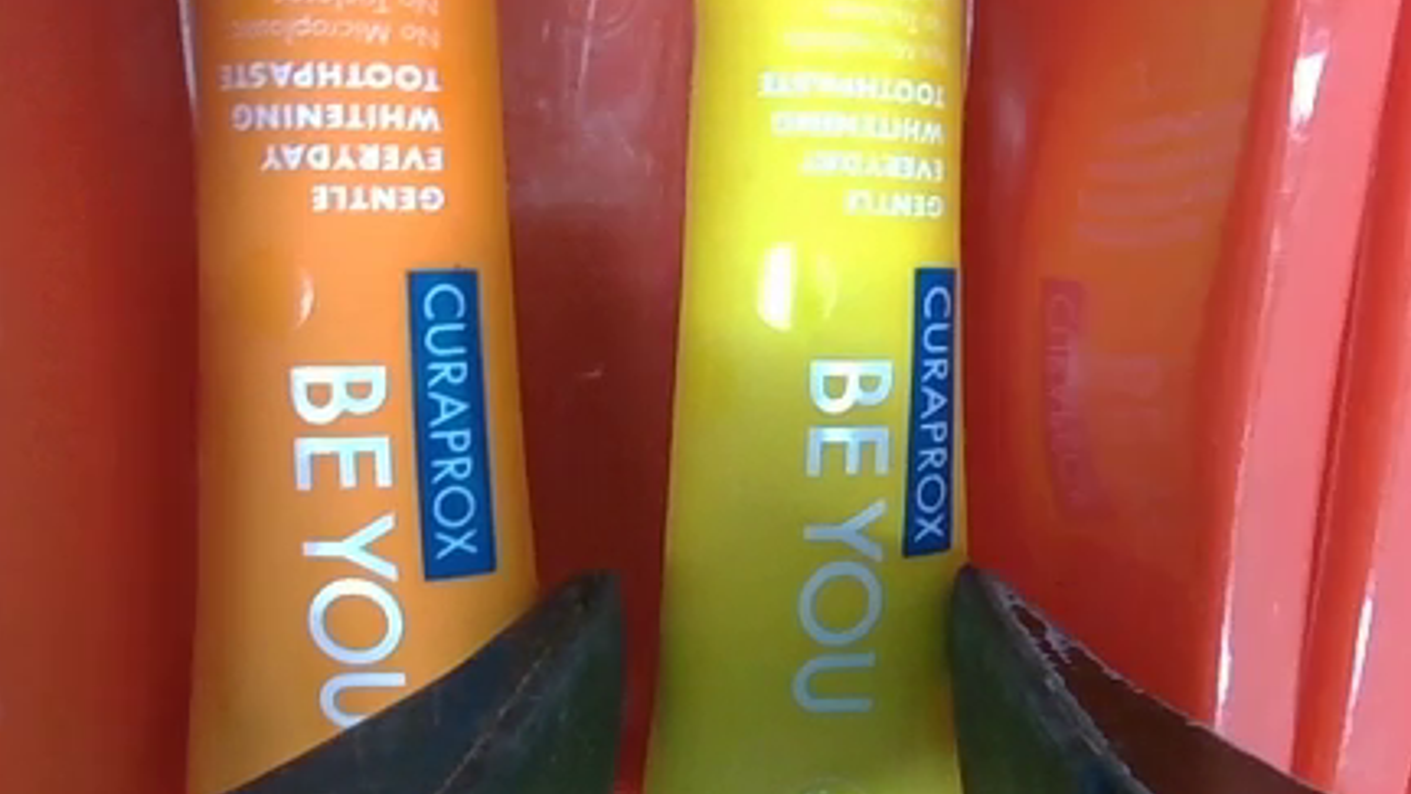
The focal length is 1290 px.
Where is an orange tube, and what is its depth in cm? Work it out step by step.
Location: (341, 230)
Endpoints: (200, 220), (507, 220)
Size in the image = 507 − 200 = 307 px
Actual size ≈ 3.0 cm
Depth = focal length × actual size ÷ size in the image = 1290 × 3.0 ÷ 307 = 12.6 cm
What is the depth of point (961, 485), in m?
0.149
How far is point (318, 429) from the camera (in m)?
0.128
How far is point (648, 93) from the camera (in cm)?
16.1
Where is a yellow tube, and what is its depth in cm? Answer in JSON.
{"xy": [814, 295], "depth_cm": 13.5}
